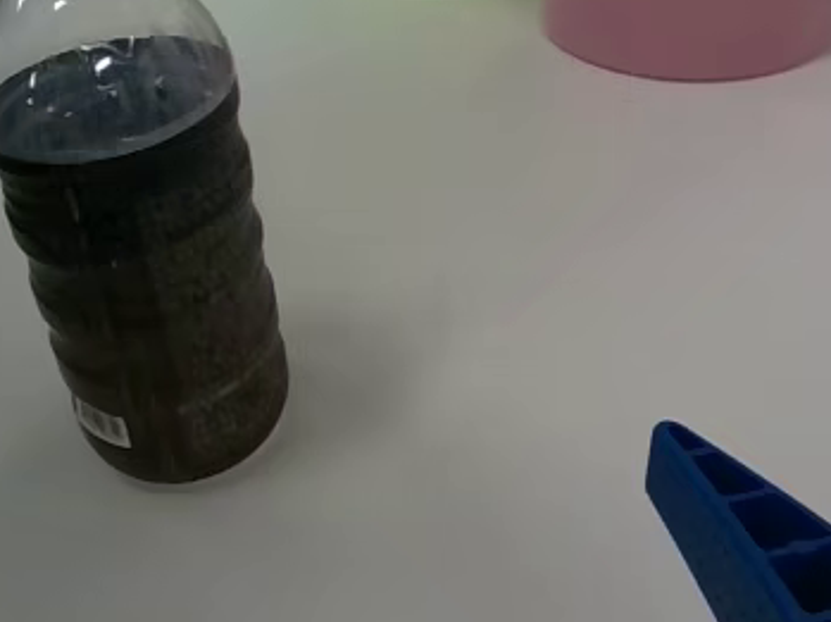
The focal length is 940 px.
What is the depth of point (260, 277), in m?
0.273
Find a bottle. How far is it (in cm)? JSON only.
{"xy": [110, 122], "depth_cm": 22.0}
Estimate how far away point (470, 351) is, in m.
0.320
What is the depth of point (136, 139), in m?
0.222
